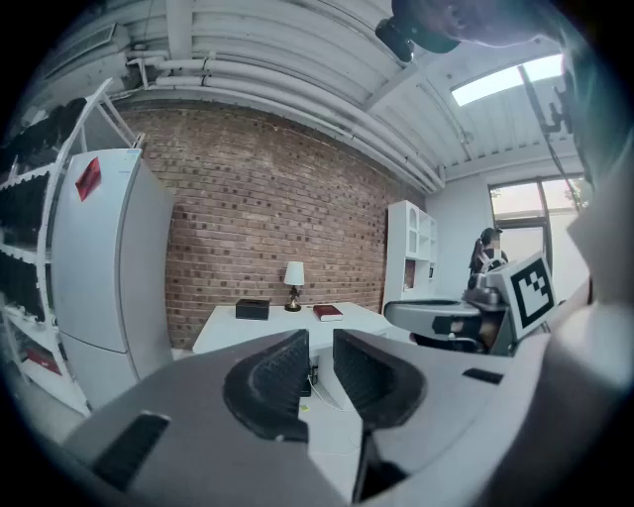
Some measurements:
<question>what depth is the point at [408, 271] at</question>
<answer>198 cm</answer>
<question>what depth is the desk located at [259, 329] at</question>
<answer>74 cm</answer>
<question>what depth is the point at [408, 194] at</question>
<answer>215 cm</answer>
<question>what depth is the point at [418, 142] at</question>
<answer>163 cm</answer>
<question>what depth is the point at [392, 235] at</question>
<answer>169 cm</answer>
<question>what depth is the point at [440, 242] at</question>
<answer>217 cm</answer>
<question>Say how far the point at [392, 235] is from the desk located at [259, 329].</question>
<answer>167 cm</answer>
